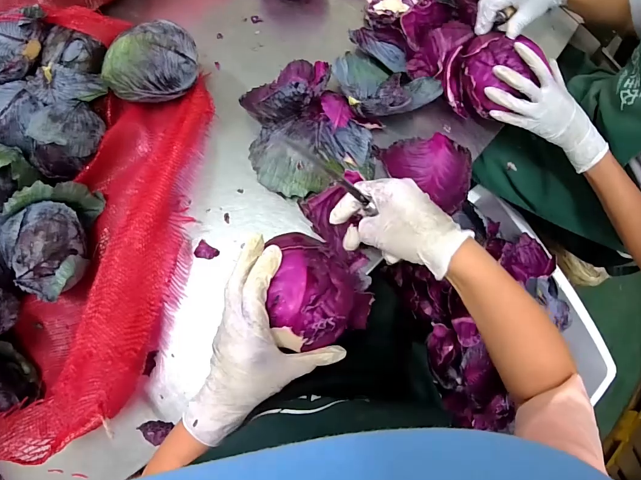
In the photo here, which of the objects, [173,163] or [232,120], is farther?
[232,120]

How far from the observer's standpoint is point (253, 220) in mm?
486

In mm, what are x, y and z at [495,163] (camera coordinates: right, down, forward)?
(310, -131, 594)

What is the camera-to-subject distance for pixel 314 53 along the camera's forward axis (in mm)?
523

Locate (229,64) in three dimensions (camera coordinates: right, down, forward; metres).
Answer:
(-0.139, -0.286, 0.546)

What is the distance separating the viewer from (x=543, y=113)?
0.41 metres

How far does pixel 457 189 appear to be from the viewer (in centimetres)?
47.7

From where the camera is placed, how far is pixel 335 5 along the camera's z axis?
576mm

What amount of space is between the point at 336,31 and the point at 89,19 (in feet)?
1.30

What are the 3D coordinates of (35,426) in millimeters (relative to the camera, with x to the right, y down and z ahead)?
(-344, 238, 322)

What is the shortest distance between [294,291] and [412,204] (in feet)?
0.45

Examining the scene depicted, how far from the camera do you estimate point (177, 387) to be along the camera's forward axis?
0.43m

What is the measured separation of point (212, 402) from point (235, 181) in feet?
0.97

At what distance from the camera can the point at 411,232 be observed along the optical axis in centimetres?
33.3

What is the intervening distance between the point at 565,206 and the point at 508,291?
14.32 inches

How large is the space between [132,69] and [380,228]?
1.255 feet

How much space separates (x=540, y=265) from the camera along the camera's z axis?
65.3 cm

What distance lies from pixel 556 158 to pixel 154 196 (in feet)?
2.06

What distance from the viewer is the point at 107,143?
463 mm
